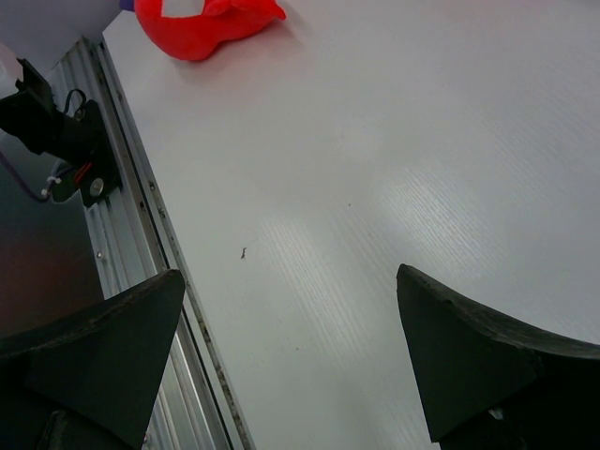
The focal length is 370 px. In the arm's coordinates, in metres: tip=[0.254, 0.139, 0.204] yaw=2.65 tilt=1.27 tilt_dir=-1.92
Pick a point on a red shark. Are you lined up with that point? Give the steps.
Red shark: pixel (186, 37)
Where the gripper would land if lowered vertically: (391, 323)
Offset right in the picture ≈ -0.209 m
Offset up in the picture ≈ 0.351 m
Picture right, in the arm's axes = (cos(yaw), sin(yaw)) = (cos(2.65), sin(2.65)) = (-0.882, 0.472)
Picture up, in the arm's axes = (-sin(yaw), cos(yaw)) = (-0.472, -0.882)
Move = offset right × picture right + offset up × picture up = -0.209 × (-0.882, 0.472) + 0.351 × (-0.472, -0.882) = (0.019, -0.408) m
Goal = tip + move = (0.254, 0.139) + (0.019, -0.408) = (0.273, -0.269) m
Length of the move = √(0.019² + (-0.408)²) = 0.408 m
Lined up (within 0.02 m)? 0.408 ≥ 0.02, so no
